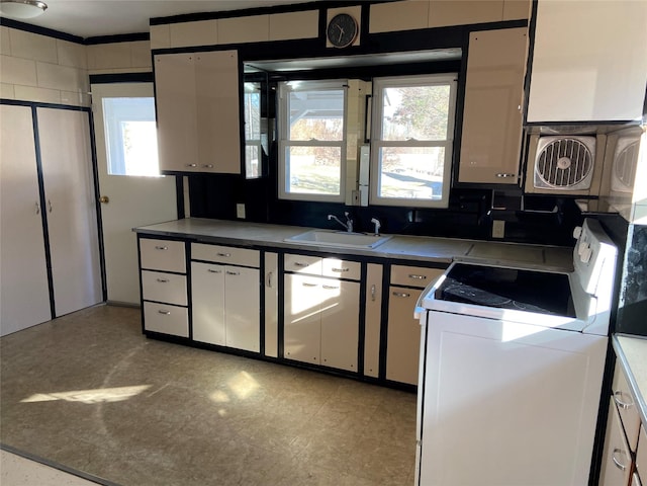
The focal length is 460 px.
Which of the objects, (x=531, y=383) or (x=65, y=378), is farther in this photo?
(x=65, y=378)

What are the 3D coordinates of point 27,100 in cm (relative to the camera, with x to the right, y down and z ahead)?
(-239, -115, 371)

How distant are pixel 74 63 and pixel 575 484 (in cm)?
466

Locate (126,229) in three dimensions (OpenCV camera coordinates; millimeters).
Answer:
(-1847, -128, 4305)

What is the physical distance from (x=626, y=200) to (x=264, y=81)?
2.65 metres

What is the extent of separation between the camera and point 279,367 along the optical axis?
10.6ft

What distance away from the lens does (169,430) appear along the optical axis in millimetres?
2516

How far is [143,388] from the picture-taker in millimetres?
2947

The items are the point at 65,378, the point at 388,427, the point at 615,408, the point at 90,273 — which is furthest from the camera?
the point at 90,273

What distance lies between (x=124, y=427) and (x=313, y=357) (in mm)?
1206

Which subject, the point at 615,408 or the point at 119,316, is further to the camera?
the point at 119,316

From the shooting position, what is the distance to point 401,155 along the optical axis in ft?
10.7

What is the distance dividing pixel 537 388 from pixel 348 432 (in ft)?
3.65

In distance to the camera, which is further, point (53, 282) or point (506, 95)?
point (53, 282)

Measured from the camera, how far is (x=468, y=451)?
1.91 meters

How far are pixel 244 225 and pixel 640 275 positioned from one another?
2723 millimetres

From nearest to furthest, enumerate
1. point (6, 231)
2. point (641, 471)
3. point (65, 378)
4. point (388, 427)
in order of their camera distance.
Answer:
point (641, 471) → point (388, 427) → point (65, 378) → point (6, 231)

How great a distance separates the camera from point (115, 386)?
2.97 metres

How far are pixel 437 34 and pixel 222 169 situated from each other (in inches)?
68.3

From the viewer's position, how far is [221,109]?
11.0ft

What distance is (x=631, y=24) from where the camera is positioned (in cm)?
158

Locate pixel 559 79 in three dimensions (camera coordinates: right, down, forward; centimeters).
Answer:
(87, -60, 169)

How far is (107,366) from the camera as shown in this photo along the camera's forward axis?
3.24m
